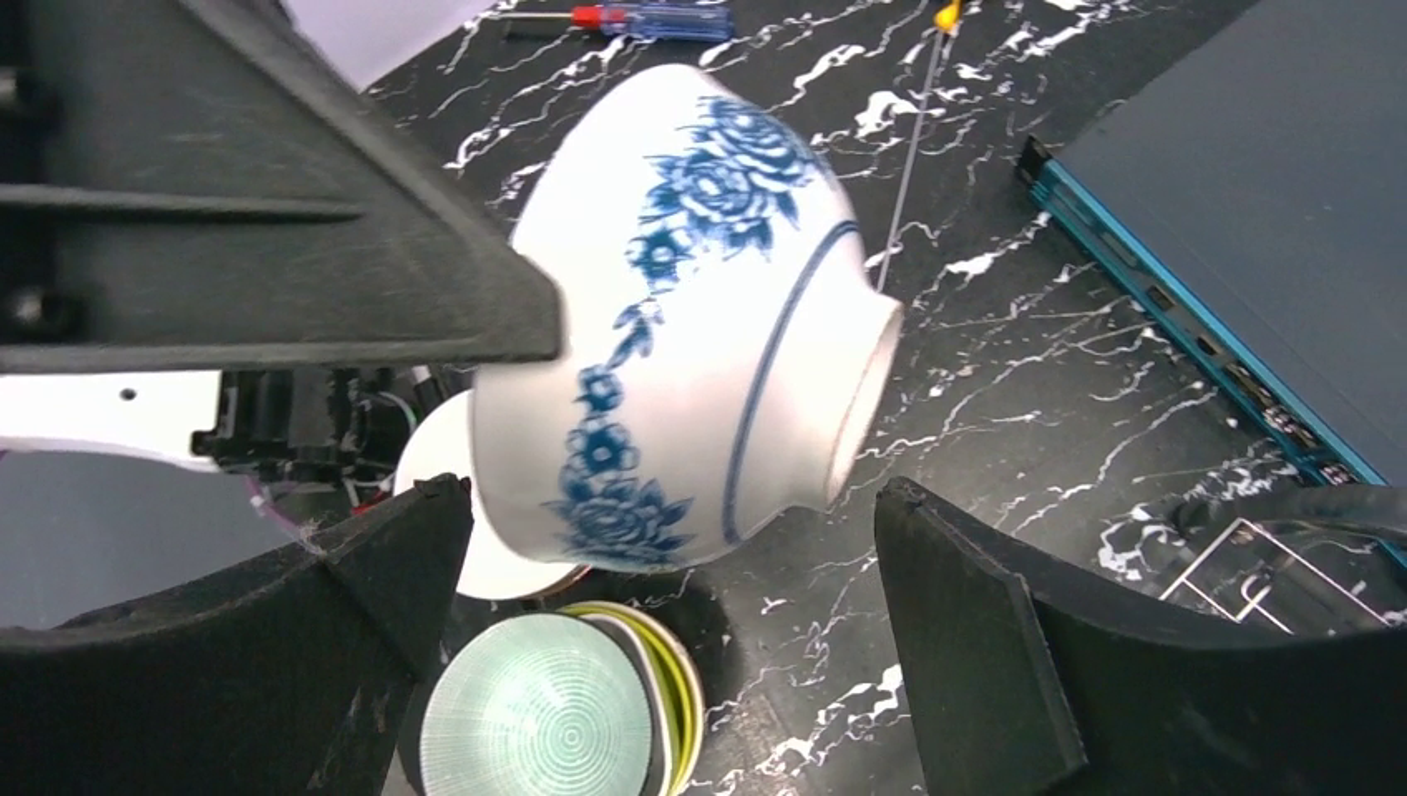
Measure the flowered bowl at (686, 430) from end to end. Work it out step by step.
Physical size ≈ 9.6 cm
Opposite edges: (631, 571), (752, 104)
Apparent size = √((752 − 631)² + (571 − 104)²) = 482 px
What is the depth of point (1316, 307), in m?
0.37
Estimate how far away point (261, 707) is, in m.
0.08
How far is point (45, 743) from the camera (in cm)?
5.5
